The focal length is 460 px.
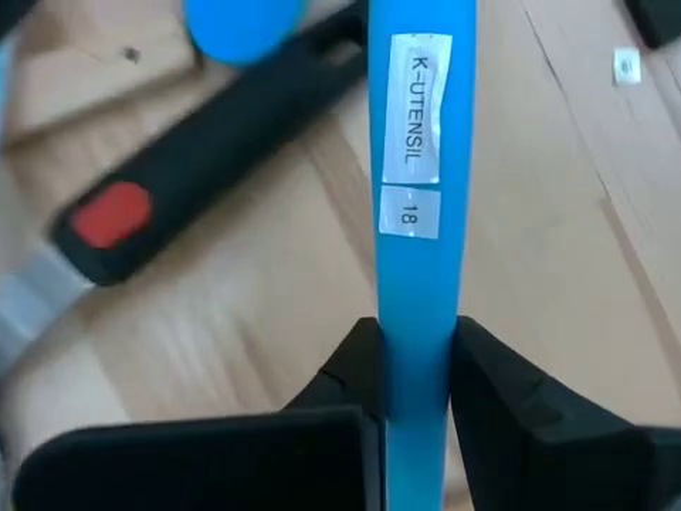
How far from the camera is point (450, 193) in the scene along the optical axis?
3.45 inches

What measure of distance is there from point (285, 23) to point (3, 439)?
0.525 feet

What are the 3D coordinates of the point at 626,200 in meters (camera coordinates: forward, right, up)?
(0.149, 0.099, 0.019)

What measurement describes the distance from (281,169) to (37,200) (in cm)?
8.1

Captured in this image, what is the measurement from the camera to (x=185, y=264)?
0.16m

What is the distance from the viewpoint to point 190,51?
156mm

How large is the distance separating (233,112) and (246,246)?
0.140ft

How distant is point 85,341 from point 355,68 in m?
0.12

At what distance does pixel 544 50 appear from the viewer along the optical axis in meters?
0.15

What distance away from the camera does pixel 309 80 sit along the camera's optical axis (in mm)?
140

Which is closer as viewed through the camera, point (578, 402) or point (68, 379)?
point (578, 402)

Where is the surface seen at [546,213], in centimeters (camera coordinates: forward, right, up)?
(15.1, 7.1, 1.4)

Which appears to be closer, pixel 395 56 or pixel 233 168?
pixel 395 56

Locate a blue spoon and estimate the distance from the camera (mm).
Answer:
[417, 172], 87 mm

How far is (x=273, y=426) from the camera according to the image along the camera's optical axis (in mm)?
36

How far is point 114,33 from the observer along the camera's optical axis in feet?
0.53

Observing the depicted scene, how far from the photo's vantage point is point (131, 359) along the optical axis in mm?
157

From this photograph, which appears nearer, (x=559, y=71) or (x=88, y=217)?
(x=88, y=217)
